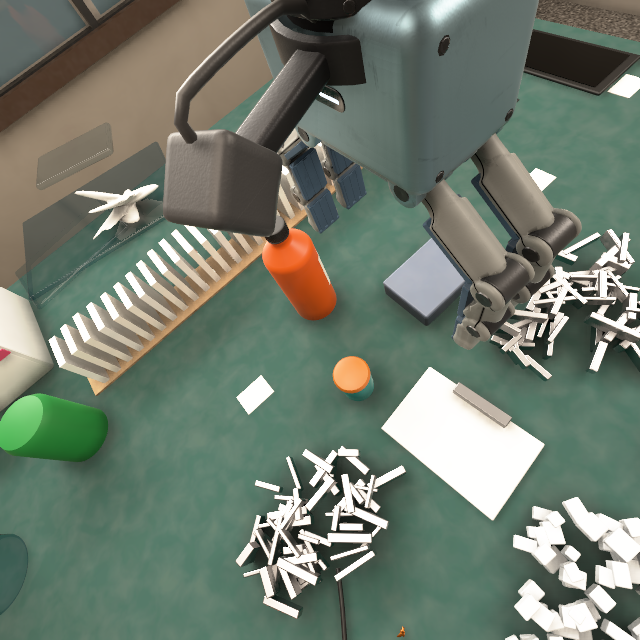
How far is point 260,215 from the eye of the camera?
0.331 feet

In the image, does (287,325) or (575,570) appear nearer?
(575,570)

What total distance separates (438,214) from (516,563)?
2.033 ft

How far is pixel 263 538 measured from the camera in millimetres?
601

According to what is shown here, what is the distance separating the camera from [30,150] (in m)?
1.743

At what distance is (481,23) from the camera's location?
0.092m

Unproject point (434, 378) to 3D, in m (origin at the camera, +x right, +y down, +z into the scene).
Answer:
(0.215, 0.110, 0.681)

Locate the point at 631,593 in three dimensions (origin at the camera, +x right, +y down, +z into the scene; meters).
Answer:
(0.425, 0.373, 0.495)

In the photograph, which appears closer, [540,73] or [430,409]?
[430,409]

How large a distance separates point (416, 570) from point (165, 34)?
2364 mm

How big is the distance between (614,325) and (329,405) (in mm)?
504

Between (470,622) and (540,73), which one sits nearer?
(470,622)

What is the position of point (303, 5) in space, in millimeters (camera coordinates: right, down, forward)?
(-4, -82, 95)

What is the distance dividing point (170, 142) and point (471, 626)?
27.49 inches

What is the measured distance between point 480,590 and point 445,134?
65.6cm

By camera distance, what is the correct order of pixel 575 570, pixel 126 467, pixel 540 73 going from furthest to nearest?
pixel 540 73 → pixel 126 467 → pixel 575 570

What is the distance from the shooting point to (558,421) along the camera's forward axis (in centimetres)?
60.4

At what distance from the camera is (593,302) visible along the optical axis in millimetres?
633

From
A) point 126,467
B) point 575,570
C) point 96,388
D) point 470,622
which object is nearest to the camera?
point 575,570

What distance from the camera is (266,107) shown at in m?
0.103

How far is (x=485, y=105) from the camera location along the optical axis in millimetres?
116

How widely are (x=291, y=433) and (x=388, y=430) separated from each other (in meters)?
0.189

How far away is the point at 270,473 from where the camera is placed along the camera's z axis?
0.690 meters
